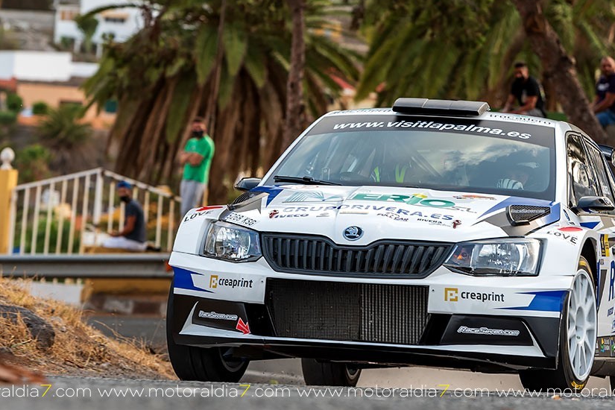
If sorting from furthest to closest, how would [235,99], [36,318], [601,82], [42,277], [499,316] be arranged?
[235,99] → [601,82] → [42,277] → [36,318] → [499,316]

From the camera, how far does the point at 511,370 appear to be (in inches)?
260

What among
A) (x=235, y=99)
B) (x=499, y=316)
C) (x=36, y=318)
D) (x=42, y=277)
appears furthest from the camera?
(x=235, y=99)

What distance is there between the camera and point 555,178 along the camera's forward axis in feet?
24.5

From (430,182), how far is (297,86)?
10185mm

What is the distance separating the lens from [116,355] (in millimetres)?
8997

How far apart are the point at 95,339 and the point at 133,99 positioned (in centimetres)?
2201

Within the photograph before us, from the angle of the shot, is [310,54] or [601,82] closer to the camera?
[601,82]

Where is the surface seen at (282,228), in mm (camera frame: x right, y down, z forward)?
(-120, 114, 6652)

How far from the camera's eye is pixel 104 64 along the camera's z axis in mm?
32801

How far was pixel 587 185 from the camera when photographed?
318 inches

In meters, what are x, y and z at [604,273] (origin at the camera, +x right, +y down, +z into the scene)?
(1.60, 0.37, 7.38)

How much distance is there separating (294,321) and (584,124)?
12.5 metres

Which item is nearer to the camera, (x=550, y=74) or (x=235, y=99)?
(x=550, y=74)

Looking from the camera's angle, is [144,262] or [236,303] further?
[144,262]

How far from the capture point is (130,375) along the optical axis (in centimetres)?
828

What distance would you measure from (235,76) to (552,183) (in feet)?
82.9

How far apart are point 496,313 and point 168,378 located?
2967mm

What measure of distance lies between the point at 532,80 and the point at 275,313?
10.9 metres

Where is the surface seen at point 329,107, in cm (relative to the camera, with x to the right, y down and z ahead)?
(66, -298, 4193)

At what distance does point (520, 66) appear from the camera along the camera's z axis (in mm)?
16927

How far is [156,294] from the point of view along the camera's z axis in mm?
16889

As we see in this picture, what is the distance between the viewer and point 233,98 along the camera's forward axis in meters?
32.7
